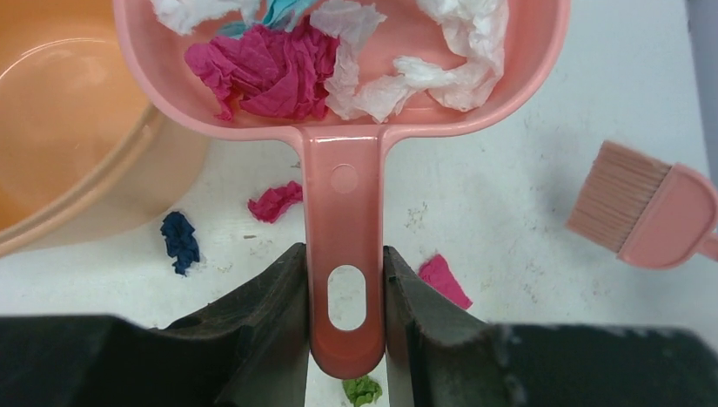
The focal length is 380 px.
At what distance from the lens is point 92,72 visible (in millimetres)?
370

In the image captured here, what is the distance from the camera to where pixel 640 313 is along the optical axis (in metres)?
0.535

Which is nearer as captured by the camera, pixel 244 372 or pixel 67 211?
pixel 244 372

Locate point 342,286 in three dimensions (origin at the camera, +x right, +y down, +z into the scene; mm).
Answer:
(-19, 93, 422)

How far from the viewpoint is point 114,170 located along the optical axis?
155 millimetres

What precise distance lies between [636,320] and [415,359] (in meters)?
0.618

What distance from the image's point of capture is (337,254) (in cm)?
12.6

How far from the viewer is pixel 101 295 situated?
35.8 cm

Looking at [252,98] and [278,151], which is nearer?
[252,98]

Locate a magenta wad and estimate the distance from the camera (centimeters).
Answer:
(266, 70), 13.5 centimeters

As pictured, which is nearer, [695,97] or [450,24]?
[450,24]

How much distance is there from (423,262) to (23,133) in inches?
16.82

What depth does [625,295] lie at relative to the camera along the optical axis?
530 millimetres

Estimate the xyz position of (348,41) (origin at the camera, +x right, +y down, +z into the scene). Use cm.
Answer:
(-0.4, -5.7, 13.4)

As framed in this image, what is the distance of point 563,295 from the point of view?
1.644 ft

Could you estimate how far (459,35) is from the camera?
132 millimetres

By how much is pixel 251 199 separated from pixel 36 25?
0.254 m

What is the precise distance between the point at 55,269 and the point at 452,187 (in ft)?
1.407
